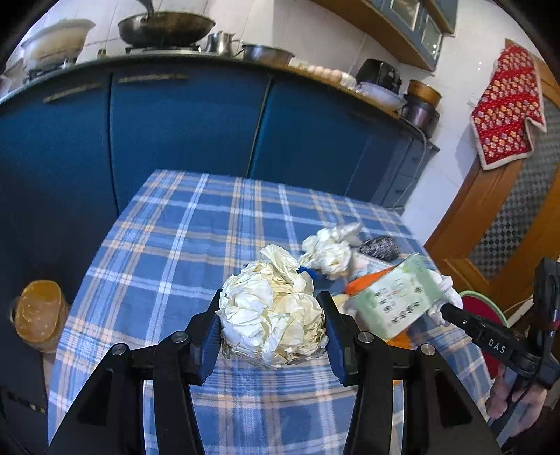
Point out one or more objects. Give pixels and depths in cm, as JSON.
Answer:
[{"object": "crumpled cream paper ball", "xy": [277, 326], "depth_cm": 8.6}, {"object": "glove", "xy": [443, 284], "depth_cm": 18.4}, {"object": "blurred carton", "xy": [396, 301], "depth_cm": 18.4}, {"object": "checked tablecloth", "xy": [168, 245], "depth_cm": 24.1}]

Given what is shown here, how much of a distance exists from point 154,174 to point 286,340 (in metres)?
0.40

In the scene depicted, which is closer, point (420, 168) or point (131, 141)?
point (131, 141)

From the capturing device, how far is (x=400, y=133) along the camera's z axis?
79.4 centimetres

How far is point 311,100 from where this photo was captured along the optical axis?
51.9 cm

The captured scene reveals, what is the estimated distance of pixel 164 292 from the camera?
194 mm

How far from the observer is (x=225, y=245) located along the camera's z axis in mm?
266

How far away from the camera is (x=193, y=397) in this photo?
0.421 feet

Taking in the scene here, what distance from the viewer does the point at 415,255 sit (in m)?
0.20

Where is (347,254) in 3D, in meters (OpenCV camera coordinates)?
(0.083, 0.017, 0.240)

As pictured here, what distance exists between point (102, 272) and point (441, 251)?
62.08 inches

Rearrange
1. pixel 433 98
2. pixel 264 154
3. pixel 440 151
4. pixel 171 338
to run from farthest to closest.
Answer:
1. pixel 440 151
2. pixel 433 98
3. pixel 264 154
4. pixel 171 338

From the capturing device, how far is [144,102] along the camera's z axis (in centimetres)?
33.0

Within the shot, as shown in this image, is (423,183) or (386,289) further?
(423,183)

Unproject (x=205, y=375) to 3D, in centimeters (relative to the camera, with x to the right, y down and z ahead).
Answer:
(-2.7, 5.2, 6.8)

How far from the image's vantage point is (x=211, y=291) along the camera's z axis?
0.692 feet

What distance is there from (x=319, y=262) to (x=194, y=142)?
41.8 cm

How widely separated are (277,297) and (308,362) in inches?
4.88
